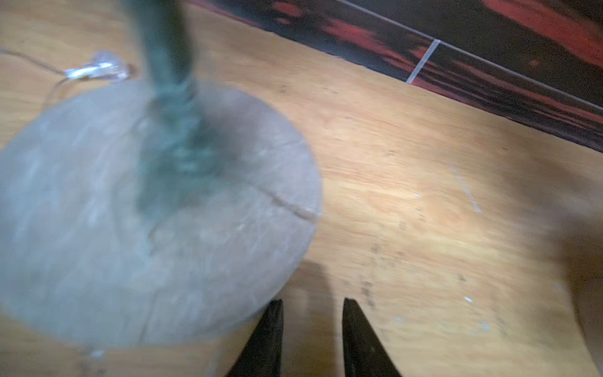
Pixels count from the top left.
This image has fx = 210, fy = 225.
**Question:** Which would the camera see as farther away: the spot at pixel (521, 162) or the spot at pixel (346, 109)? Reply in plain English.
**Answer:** The spot at pixel (521, 162) sits farther back.

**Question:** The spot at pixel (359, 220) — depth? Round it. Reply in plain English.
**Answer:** It's about 14 cm away.

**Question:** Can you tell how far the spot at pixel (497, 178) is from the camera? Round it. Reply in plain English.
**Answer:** It's about 21 cm away.

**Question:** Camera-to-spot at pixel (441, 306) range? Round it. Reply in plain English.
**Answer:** The camera is 13 cm from the spot at pixel (441, 306).

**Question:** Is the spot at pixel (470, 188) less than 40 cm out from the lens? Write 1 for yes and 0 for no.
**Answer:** 1

